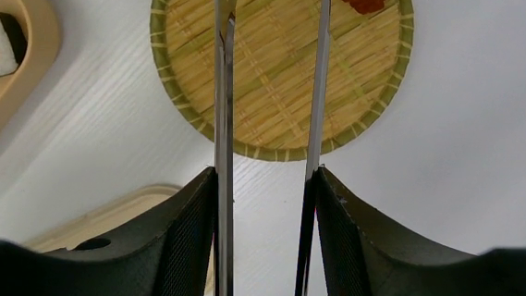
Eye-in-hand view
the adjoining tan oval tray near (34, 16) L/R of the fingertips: left
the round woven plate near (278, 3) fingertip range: 14.7 centimetres
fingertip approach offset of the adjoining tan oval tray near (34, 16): 10.6 centimetres
